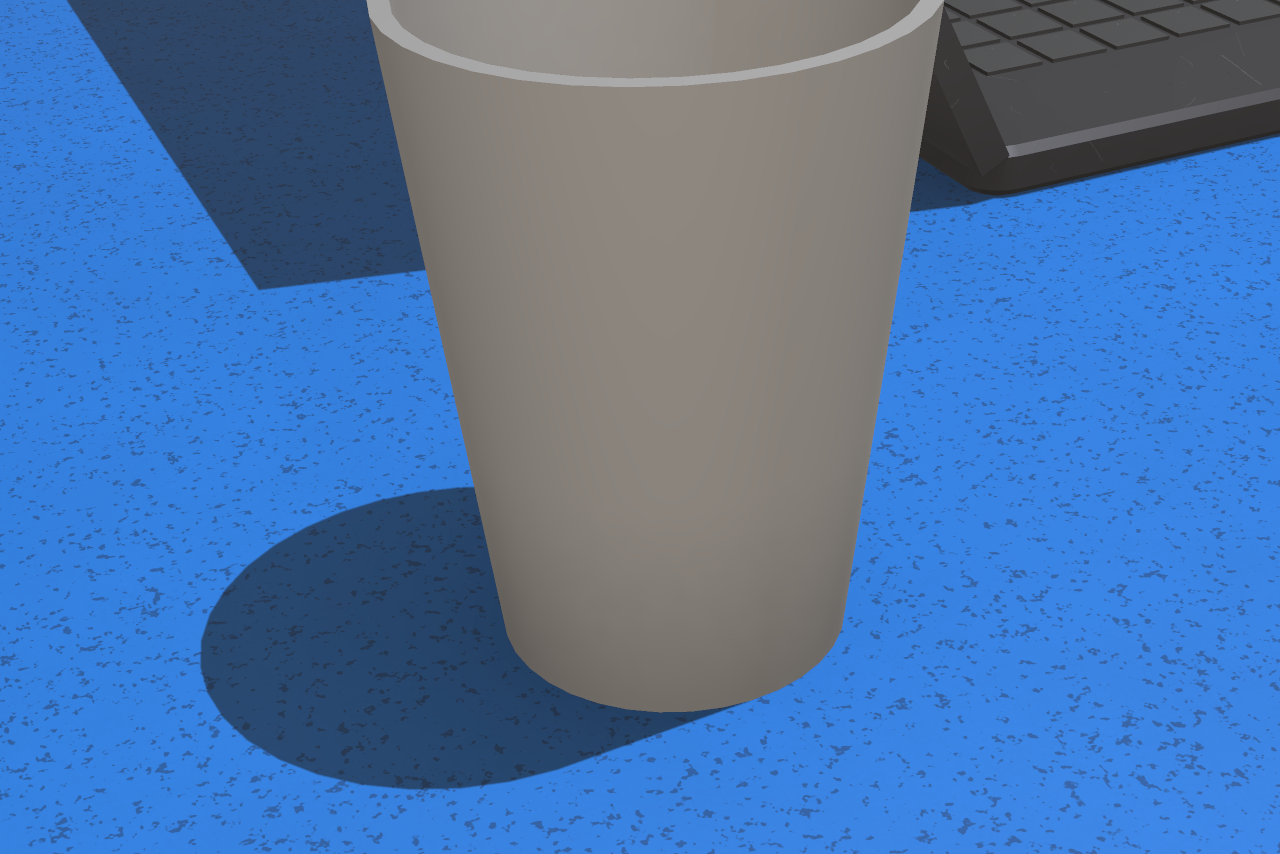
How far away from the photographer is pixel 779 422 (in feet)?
0.904

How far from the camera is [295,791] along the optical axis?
290 mm

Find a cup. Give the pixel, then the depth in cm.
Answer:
(664, 312), 26.0 cm

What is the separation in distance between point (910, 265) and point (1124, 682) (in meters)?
0.147

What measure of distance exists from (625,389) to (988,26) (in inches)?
11.42

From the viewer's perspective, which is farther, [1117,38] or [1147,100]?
[1117,38]

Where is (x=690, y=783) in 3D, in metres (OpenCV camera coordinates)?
(0.007, 0.051, 0.289)

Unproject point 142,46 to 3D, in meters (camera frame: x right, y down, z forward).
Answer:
(-0.140, -0.107, 0.571)

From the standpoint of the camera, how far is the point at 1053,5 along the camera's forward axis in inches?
21.12

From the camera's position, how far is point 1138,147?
47.0 centimetres

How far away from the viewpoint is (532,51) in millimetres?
309

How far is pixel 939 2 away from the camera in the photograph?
0.868 ft

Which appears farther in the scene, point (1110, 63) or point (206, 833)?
point (1110, 63)

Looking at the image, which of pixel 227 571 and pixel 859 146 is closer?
pixel 859 146

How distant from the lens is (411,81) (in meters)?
0.259

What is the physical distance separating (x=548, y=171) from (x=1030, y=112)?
24.9 cm

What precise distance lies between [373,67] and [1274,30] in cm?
23.7

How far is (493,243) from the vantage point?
0.263 m
